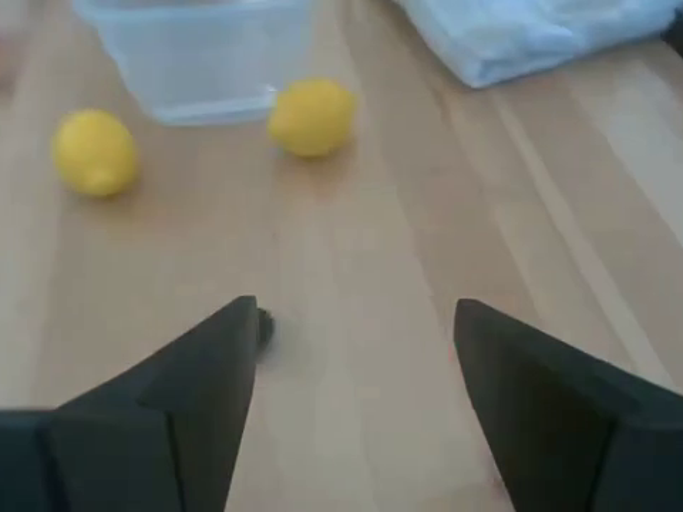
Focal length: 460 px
The z-distance from the camera to the surface at (84,232) is 241 mm.
The estimated depth of the surface at (362,94) from the camera is 313 mm.
From where the picture was taken, the surface at (336,350) is about 212 mm away.
